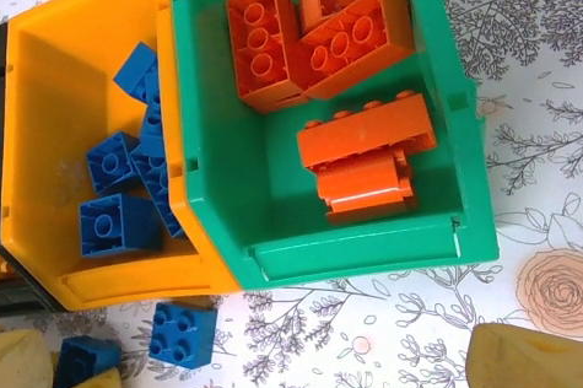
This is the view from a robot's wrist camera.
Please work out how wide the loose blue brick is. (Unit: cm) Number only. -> 3.6
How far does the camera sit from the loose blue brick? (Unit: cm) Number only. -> 26.6
